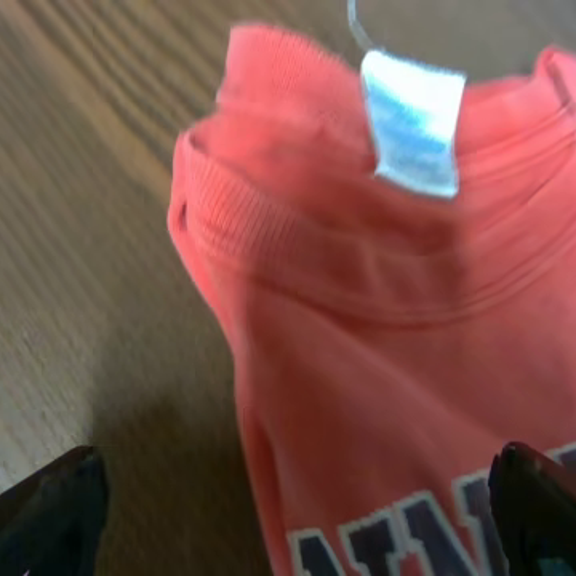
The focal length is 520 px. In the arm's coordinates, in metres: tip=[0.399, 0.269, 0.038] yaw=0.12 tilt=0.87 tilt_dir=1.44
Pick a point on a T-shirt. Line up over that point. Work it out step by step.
T-shirt: at (508, 368)
Spot straight below the gripper: (251, 478)
Offset right in the image: about 0.059 m
Offset up in the image: about 0.026 m
Image right, in the arm's axes = (cos(yaw), sin(yaw)) = (cos(0.12), sin(0.12)) = (0.993, 0.120)
Image up, in the arm's axes = (-sin(yaw), cos(yaw)) = (-0.120, 0.993)
Move = offset right * image right + offset up * image up = 0.059 * (0.993, 0.120) + 0.026 * (-0.120, 0.993) = (0.055, 0.033) m
New position = tip + move = (0.399, 0.269) + (0.055, 0.033) = (0.454, 0.302) m
Distance to move = sqrt(0.055^2 + 0.033^2) = 0.064 m
Lined up before the move (within 0.02 m)? 0.064 >= 0.02, so no
